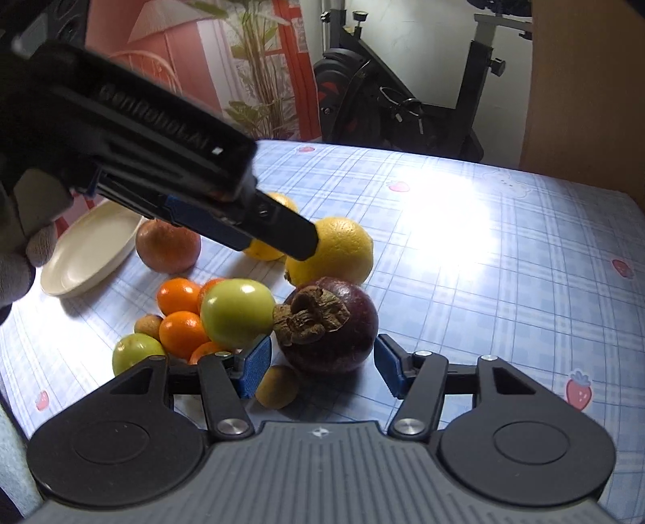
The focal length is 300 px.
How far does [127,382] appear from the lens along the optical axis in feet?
0.224

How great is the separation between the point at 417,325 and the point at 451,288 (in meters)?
0.043

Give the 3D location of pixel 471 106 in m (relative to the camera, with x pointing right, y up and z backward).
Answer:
(0.444, 0.446, -0.695)

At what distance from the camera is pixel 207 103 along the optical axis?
0.855m

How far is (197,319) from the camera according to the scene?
0.190 meters

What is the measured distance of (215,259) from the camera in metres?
0.274

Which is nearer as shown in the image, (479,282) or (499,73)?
(479,282)

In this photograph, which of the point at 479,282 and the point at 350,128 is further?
the point at 350,128

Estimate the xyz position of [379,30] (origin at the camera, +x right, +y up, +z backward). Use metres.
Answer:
(0.284, 1.040, -1.031)

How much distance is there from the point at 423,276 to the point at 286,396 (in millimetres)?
134

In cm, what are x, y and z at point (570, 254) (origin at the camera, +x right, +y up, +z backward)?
(23.5, 0.8, -20.6)

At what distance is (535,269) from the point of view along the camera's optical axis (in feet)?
0.672

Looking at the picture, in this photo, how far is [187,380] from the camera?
3.21 inches

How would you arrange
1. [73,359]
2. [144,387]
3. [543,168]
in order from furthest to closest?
1. [543,168]
2. [73,359]
3. [144,387]

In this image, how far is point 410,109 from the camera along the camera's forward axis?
0.708 meters

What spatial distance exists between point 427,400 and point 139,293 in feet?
0.909

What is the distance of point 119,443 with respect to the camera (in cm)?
4.3

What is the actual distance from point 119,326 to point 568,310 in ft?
1.248

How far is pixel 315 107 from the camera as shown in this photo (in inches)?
42.77

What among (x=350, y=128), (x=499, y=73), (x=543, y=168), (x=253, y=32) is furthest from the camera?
(x=350, y=128)

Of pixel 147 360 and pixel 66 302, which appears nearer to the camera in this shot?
pixel 147 360

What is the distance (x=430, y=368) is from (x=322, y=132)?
4.247ft

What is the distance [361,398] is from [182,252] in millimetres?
197
